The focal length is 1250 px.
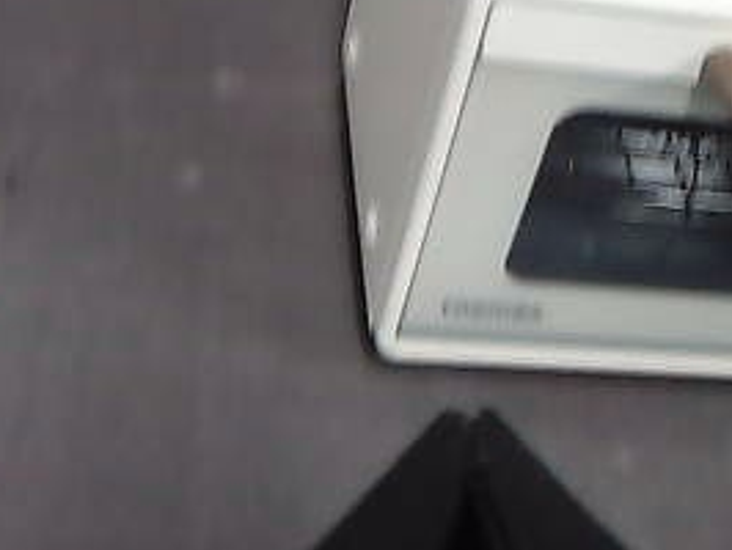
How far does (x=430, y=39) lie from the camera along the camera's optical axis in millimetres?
433

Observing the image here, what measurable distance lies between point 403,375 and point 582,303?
0.272 ft

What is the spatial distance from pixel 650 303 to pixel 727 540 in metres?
0.097

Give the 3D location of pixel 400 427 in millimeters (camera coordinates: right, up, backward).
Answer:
(14, -60, -499)

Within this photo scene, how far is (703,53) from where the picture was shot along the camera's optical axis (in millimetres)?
392

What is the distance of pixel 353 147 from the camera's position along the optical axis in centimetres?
57.9

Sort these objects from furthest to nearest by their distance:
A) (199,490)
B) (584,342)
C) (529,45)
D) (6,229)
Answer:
(6,229) → (584,342) → (199,490) → (529,45)

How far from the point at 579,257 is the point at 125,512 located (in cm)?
18.7

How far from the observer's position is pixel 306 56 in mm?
656

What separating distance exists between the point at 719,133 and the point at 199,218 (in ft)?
0.790

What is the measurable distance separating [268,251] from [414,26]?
13.7 cm

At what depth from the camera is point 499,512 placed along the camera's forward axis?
0.106m

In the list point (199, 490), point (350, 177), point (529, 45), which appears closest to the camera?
point (529, 45)

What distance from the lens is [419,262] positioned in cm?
45.8

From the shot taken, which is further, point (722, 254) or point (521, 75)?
point (722, 254)

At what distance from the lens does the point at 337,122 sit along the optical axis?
624mm

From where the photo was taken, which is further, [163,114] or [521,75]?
[163,114]

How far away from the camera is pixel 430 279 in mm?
465

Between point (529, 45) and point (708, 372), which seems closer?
point (529, 45)

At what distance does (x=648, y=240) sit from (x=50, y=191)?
0.856ft

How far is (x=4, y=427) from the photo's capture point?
1.537ft

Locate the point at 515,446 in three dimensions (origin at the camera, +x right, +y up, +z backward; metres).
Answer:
(0.014, -0.016, -0.120)

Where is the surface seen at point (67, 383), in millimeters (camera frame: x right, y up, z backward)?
(-112, -41, -487)
